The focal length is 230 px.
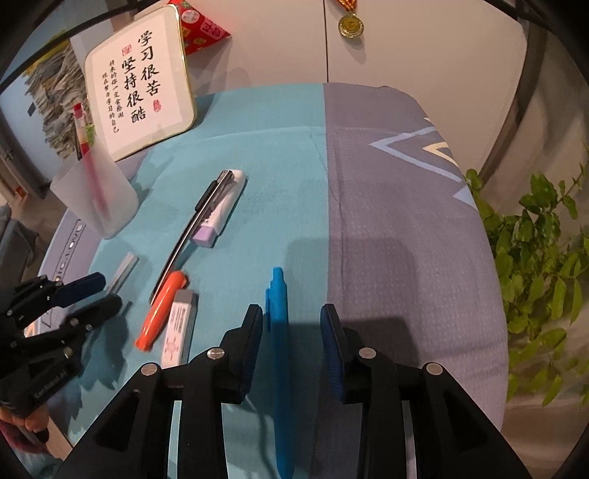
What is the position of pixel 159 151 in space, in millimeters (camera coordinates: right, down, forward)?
(-189, -142, 259)

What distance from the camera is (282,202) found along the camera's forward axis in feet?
0.606

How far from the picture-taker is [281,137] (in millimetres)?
232

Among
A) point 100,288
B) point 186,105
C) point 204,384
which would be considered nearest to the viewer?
point 204,384

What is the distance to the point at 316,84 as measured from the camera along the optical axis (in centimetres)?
31.5

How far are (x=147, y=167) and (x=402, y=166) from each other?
30.8 centimetres

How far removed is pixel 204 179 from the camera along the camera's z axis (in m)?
0.211

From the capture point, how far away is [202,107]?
312 mm

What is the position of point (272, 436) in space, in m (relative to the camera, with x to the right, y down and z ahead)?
(-0.012, 0.108, 0.100)

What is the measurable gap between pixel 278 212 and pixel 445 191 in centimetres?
16.1

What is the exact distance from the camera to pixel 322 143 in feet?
0.722

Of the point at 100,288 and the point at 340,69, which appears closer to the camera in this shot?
the point at 100,288

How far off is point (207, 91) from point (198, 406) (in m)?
0.703

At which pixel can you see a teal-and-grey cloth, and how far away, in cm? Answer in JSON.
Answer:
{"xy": [387, 220], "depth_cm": 16.7}

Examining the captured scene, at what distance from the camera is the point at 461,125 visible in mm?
429

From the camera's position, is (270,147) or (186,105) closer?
(270,147)

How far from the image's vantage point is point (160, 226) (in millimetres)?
188

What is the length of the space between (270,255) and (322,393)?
0.099 m
